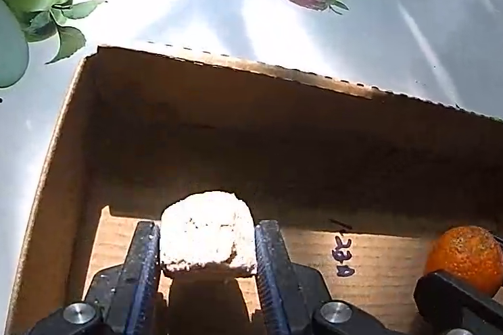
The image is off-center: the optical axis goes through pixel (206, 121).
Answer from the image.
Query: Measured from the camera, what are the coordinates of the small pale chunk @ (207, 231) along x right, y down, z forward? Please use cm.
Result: [0.0, 2.6, 10.0]
